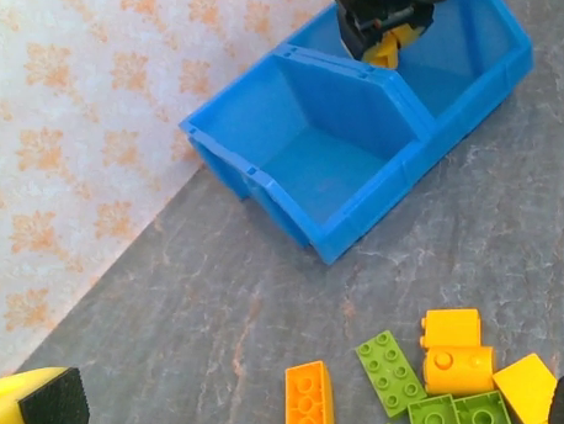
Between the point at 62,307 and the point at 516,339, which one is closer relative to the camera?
the point at 516,339

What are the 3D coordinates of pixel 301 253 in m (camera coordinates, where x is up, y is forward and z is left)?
(-0.042, 0.500, -0.020)

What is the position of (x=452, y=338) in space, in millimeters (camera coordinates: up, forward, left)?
(-93, 349, -126)

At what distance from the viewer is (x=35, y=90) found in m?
0.550

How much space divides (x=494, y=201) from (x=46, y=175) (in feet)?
1.605

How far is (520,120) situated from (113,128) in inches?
18.69

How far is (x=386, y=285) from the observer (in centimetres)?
42.7

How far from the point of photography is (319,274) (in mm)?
470

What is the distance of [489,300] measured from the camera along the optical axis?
0.372m

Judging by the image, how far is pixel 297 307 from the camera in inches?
17.90

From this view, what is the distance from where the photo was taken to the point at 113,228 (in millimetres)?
643

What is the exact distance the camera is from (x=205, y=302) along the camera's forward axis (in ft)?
1.692

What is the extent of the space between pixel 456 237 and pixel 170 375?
0.980ft

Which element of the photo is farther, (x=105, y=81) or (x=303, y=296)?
(x=105, y=81)

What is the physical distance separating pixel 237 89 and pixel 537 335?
0.410 m

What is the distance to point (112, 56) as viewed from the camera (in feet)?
1.965

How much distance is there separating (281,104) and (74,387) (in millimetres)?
547

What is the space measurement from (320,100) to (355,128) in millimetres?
56

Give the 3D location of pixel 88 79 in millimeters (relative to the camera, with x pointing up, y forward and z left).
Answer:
(156, 584, 228)

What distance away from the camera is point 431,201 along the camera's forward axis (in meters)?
0.467

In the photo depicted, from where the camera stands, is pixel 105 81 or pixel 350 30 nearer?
pixel 350 30

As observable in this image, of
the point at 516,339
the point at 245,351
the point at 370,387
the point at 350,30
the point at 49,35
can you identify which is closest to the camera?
the point at 516,339

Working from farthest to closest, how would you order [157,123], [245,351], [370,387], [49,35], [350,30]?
[157,123] > [49,35] > [350,30] > [245,351] > [370,387]
